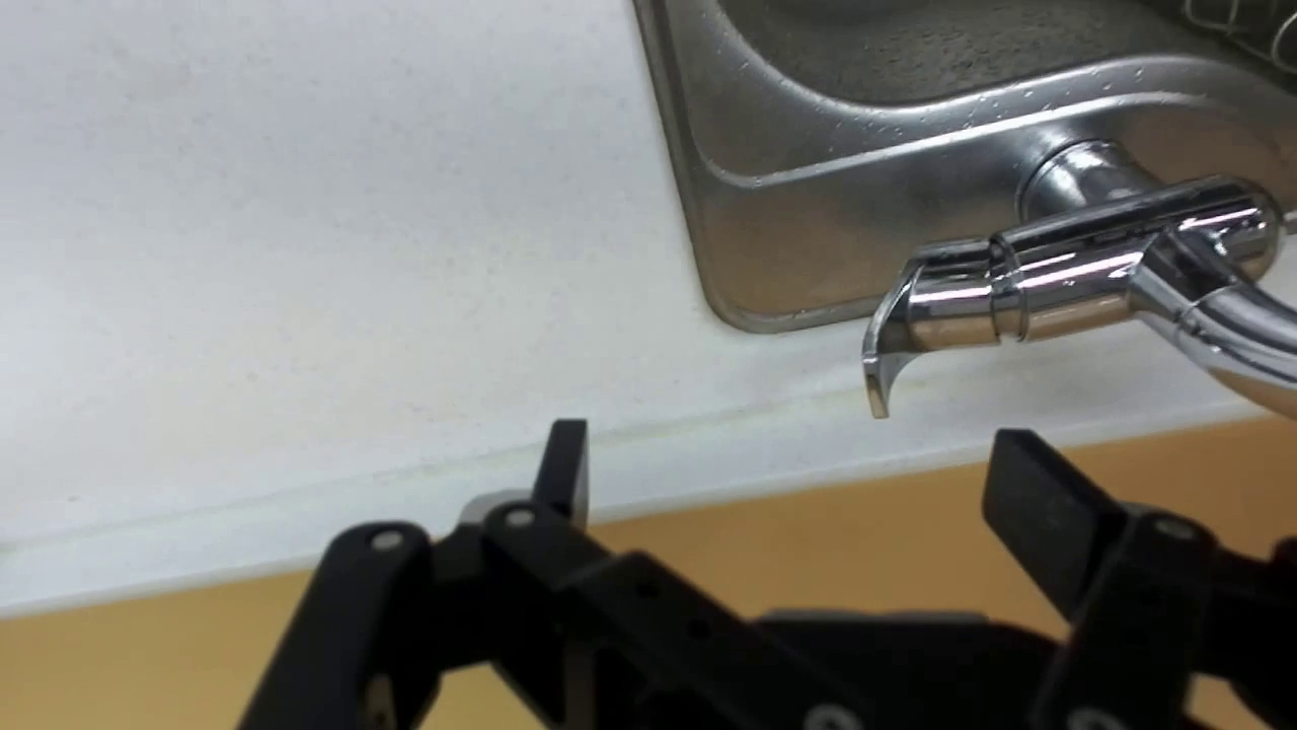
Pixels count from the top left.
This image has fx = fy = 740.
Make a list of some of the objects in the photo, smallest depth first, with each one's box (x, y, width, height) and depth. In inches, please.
chrome faucet: [862, 141, 435, 277]; 11.8 in
stainless steel sink: [635, 0, 662, 333]; 13.8 in

